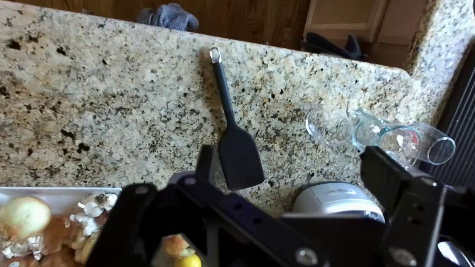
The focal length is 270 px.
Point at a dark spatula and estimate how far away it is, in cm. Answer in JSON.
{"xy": [241, 159], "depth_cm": 64.5}
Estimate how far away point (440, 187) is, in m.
0.113
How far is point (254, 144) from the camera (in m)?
0.646
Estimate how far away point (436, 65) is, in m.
0.658
